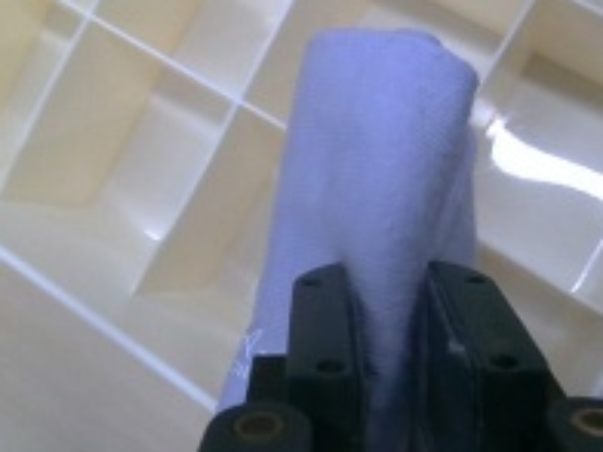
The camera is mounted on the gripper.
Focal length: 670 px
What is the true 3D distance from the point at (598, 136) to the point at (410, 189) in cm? 14.0 centimeters
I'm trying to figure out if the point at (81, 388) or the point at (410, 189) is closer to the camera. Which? the point at (410, 189)
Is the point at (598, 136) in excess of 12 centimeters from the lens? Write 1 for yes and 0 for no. 1
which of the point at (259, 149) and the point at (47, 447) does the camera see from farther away the point at (47, 447)
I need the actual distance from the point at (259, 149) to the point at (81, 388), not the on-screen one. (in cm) 11.7 centimeters
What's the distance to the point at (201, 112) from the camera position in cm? 24.8 centimeters
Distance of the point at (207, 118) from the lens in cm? 24.7 centimeters
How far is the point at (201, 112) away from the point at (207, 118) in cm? 0.3 centimeters
